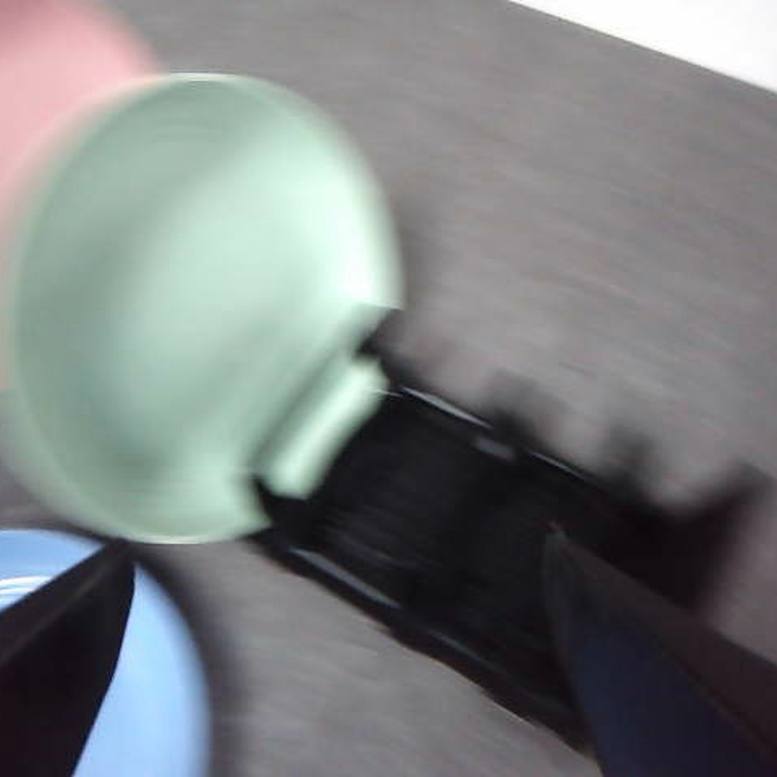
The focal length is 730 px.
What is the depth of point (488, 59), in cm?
52.9
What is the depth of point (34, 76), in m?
0.376
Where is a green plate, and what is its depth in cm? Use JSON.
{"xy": [204, 271], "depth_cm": 33.7}
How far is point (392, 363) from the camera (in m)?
0.364
